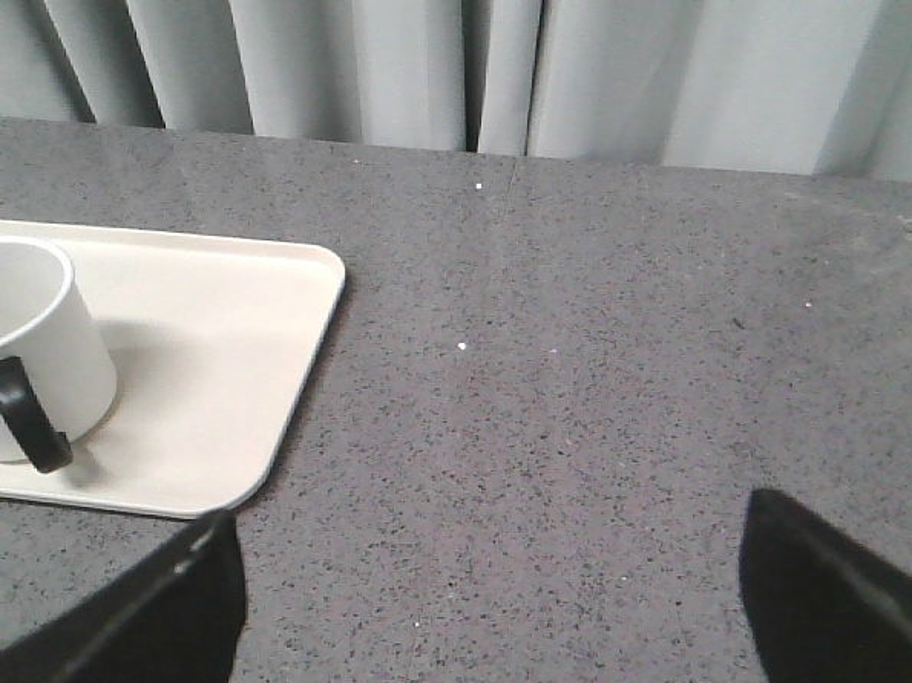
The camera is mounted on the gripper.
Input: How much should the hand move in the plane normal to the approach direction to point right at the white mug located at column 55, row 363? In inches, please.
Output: Left by 8.8 inches and down by 2.8 inches
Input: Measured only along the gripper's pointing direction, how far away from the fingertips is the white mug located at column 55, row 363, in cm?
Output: Around 25.9 centimetres
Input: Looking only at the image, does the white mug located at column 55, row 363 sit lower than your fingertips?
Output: No
